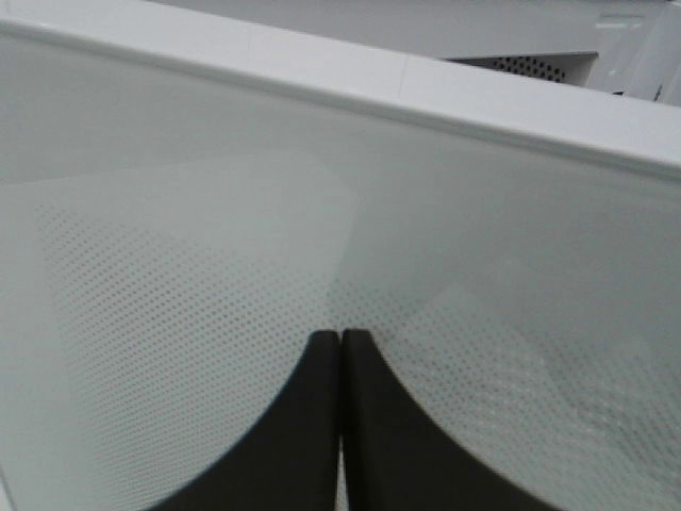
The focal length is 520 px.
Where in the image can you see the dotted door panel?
(214, 235)

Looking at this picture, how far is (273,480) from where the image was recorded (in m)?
0.07

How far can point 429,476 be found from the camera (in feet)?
0.21

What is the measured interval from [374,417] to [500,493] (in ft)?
0.08

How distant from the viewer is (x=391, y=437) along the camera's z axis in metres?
0.08

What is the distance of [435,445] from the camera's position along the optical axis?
73 millimetres

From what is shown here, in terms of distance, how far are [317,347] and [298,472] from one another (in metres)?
0.04

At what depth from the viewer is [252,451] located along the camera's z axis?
0.07 meters

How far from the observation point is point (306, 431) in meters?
0.08

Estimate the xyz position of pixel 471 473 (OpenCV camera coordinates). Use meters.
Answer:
(0.017, 0.030, 0.066)

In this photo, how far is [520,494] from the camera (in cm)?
6.0

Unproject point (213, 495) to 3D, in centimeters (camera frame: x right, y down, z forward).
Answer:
(-1.4, 3.0, 6.1)

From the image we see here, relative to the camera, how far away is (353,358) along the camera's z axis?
10.1 cm
